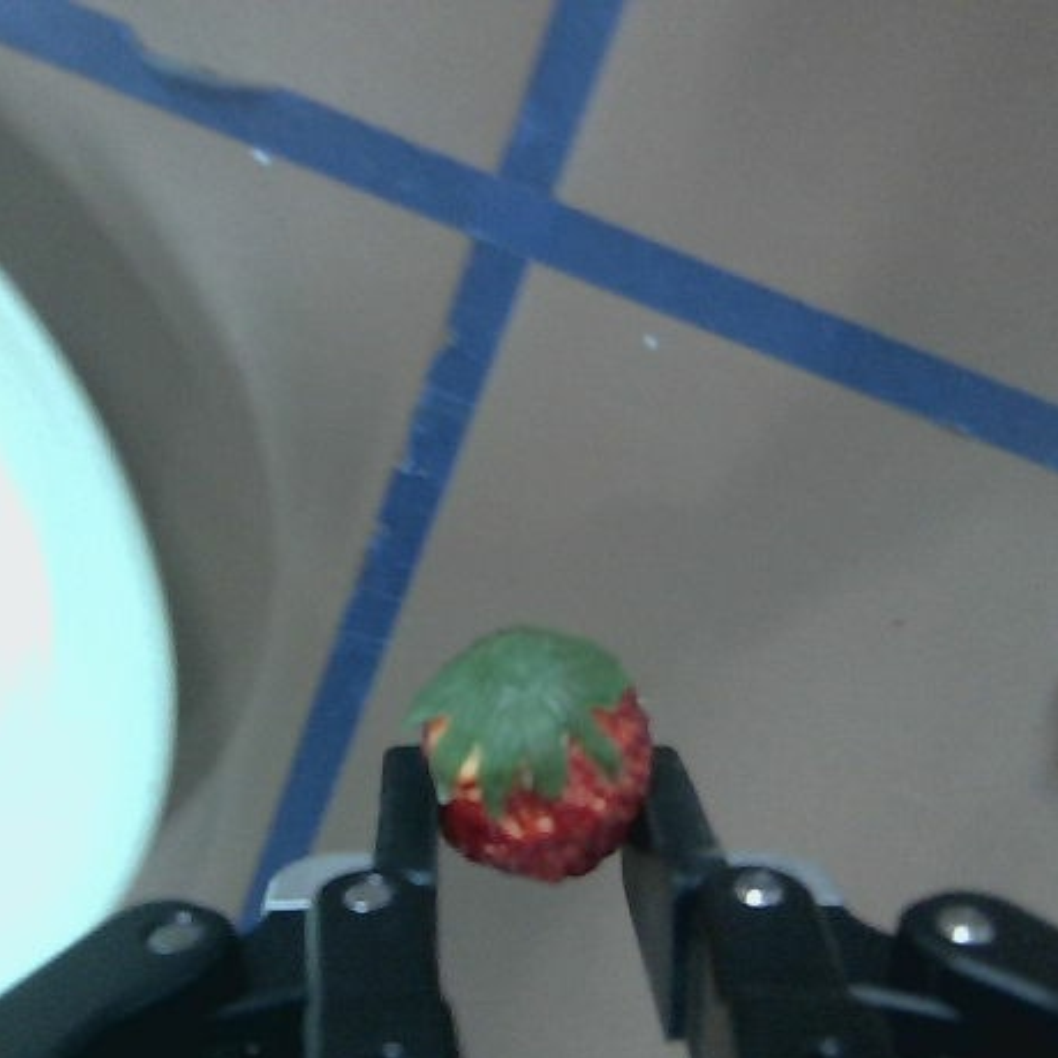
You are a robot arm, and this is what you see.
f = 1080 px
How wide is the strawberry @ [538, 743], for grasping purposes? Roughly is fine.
To grasp the strawberry @ [538, 743], the gripper must open about 3 centimetres.

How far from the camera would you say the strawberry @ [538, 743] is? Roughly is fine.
The strawberry @ [538, 743] is at a depth of 13 centimetres.

